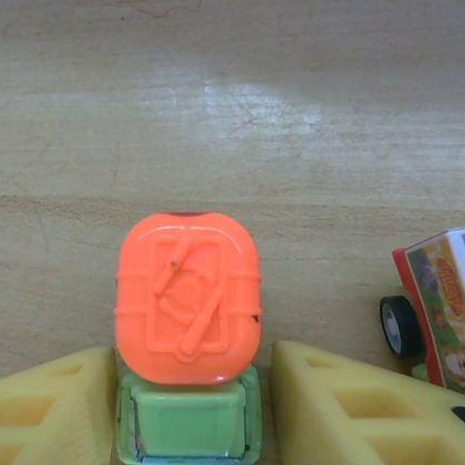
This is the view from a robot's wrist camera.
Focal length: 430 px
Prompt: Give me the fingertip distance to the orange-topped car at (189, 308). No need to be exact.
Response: About 3 centimetres from the orange-topped car at (189, 308).

